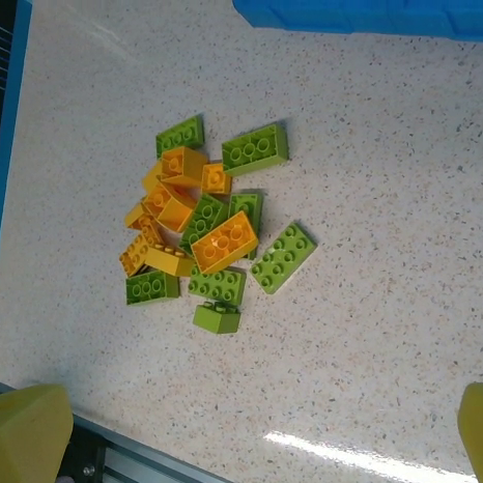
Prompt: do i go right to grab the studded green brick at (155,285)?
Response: no

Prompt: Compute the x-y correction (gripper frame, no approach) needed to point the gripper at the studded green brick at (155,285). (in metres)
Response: 0.114 m to the left / 0.156 m down

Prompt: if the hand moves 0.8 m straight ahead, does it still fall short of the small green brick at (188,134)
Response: no

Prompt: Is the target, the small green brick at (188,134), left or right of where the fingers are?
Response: left

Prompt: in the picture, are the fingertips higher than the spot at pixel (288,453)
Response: yes

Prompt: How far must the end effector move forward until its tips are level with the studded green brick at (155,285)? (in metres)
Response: 0.314 m

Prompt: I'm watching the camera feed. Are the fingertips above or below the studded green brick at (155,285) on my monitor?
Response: below

